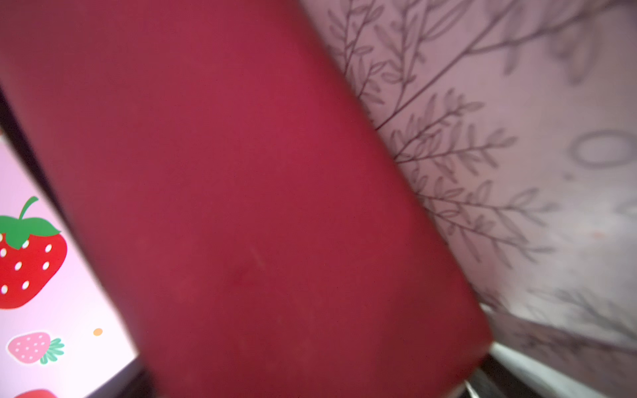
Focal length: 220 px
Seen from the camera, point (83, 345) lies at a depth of 522 mm.
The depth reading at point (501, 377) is 60 mm.
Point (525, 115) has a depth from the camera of 40 mm.
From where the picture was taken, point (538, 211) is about 45 mm away.
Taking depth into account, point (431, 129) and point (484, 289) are 48 mm apart.
